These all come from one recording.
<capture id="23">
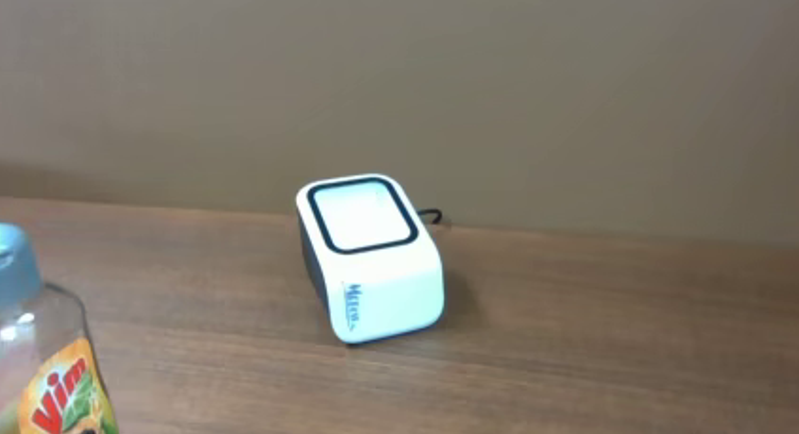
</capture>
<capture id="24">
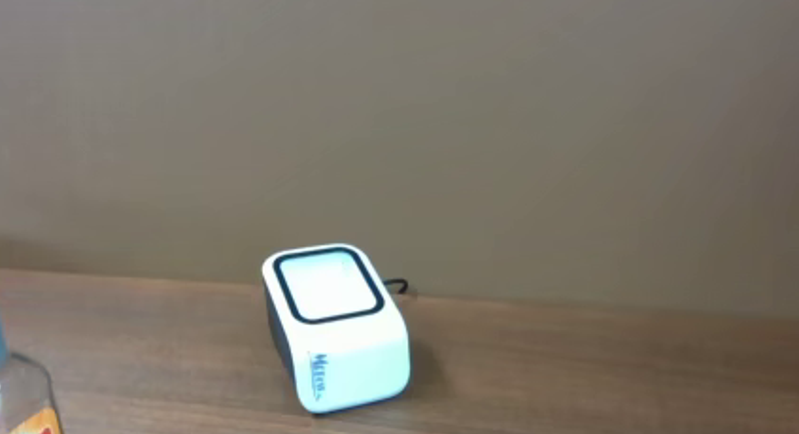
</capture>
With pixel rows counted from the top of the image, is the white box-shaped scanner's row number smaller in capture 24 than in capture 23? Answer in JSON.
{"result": "no"}
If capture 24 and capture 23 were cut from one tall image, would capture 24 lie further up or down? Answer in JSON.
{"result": "up"}
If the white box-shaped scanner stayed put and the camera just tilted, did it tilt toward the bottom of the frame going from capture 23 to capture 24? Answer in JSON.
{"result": "no"}
